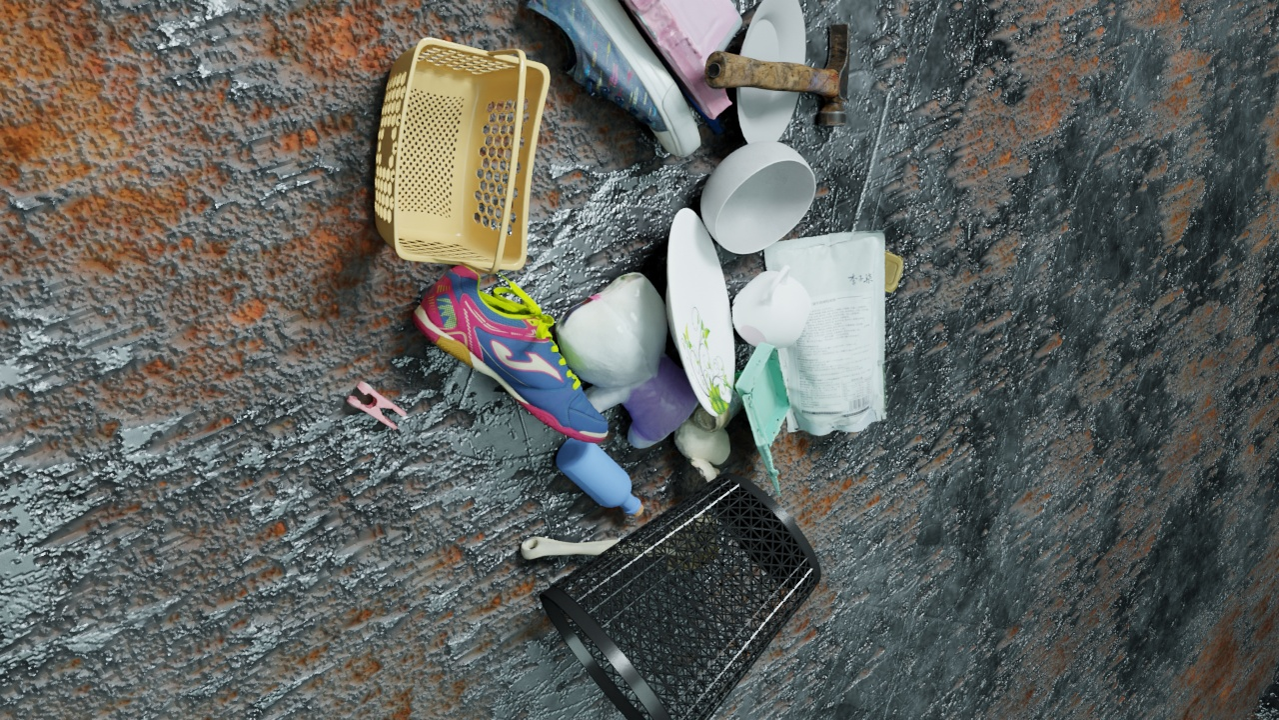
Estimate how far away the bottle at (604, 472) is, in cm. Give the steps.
Edges: (563, 444), (640, 512)
Real size across the view: about 11.8 cm
Size in pixels = sqrt((640 - 563)^2 + (512 - 444)^2) = 103 px
Focal length: about 920 px
Distance from the camera = focal length * real size / size in pixels = 920 * 11.8 / 103 = 105.4 cm
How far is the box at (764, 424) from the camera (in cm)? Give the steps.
Edges: (750, 358), (781, 493)
Real size across the view: about 16.9 cm
Size in pixels = sqrt((781 - 750)^2 + (493 - 358)^2) = 139 px
Distance from the camera = focal length * real size / size in pixels = 920 * 16.9 / 139 = 111.9 cm
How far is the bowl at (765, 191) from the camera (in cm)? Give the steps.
Edges: (713, 238), (799, 153)
Real size across the view: about 13.8 cm
Size in pixels = sqrt((799 - 713)^2 + (238 - 153)^2) = 121 px
Distance from the camera = focal length * real size / size in pixels = 920 * 13.8 / 121 = 104.9 cm
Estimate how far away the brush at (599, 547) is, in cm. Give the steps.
Edges: (520, 547), (705, 520)
Real size across the view: about 22.2 cm
Size in pixels = sqrt((705 - 520)^2 + (547 - 520)^2) = 187 px
Distance from the camera = focal length * real size / size in pixels = 920 * 22.2 / 187 = 109.2 cm
